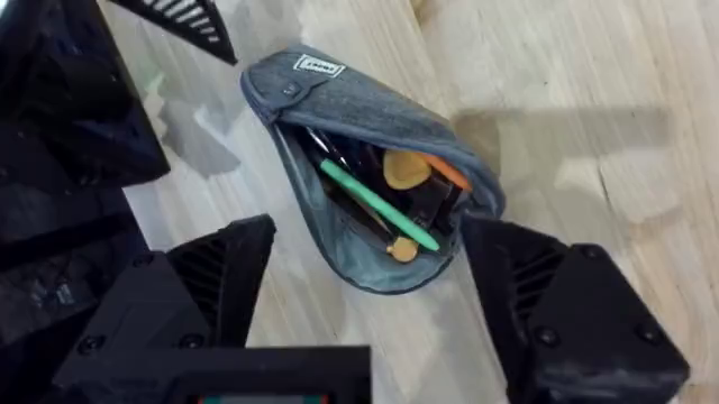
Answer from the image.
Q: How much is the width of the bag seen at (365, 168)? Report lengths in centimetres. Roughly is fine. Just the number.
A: 11
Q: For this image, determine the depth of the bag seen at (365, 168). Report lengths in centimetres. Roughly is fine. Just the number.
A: 34
